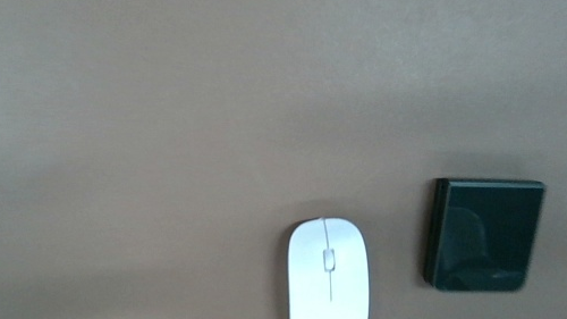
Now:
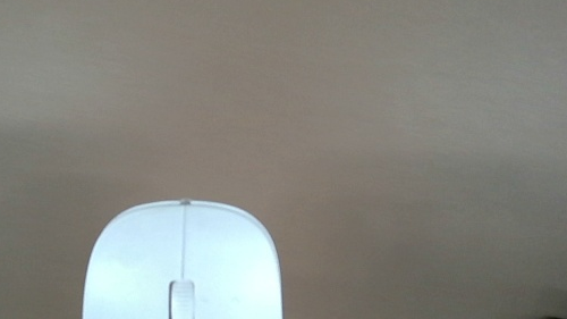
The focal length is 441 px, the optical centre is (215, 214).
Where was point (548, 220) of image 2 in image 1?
[411, 90]
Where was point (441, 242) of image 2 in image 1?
[323, 131]
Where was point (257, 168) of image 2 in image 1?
[138, 98]
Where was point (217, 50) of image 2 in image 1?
out of view
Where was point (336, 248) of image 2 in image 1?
[229, 158]
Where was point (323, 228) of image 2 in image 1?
[213, 142]
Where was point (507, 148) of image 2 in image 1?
[360, 30]
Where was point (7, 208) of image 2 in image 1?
out of view
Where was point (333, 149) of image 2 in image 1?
[204, 64]
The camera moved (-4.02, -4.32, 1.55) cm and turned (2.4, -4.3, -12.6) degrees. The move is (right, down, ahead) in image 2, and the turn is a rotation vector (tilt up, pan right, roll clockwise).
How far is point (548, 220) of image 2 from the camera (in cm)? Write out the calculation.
Same point in image 1: (411, 90)
Lens distortion: small
With the camera's turn undone = (411, 90) rotated by (-2.4, 4.3, 12.6) degrees = (471, 156)
Shift in x = 471 - 548 = -77 px
Pixels from centre = 471 - 215 = 256 px
Depth = (focal length × move right - pixels from centre × move ahead) / shift = (441 × (-4.02) - 256 × 1.55) / (-77) = (-1772.82 - 396.8) / (-77) = -2169.62 / (-77) = 28.2 cm
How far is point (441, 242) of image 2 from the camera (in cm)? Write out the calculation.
Same point in image 1: (323, 131)
Lens distortion: small
With the camera's turn undone = (323, 131) rotated by (-2.4, 4.3, 12.6) degrees = (372, 178)
Shift in x = 372 - 441 = -69 px
Pixels from centre = 372 - 215 = 157 px
Depth = (focal length × move right - pixels from centre × move ahead) / shift = (441 × (-4.02) - 157 × 1.55) / (-69) = (-1772.82 - 243.35) / (-69) = -2016.17 / (-69) = 29.2 cm
